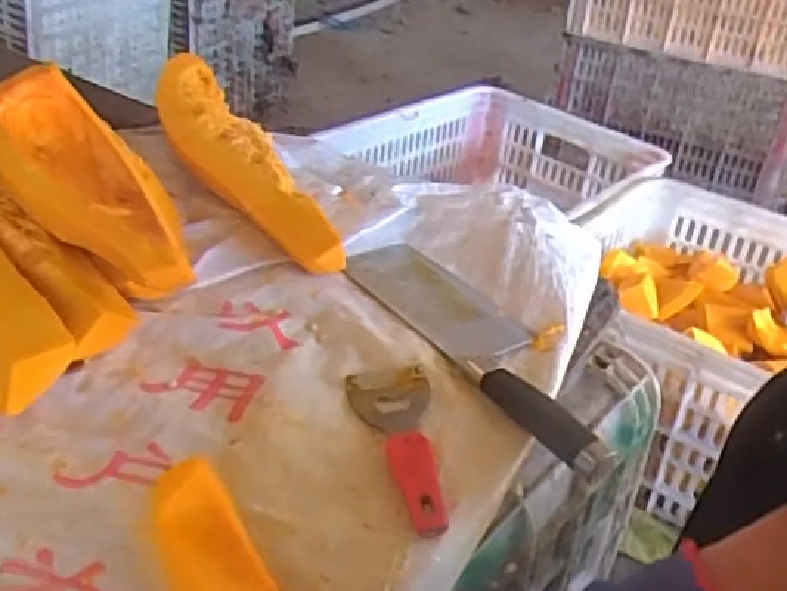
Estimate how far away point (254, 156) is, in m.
0.76
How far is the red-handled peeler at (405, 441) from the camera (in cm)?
57.1
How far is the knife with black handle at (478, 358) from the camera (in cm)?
68.0
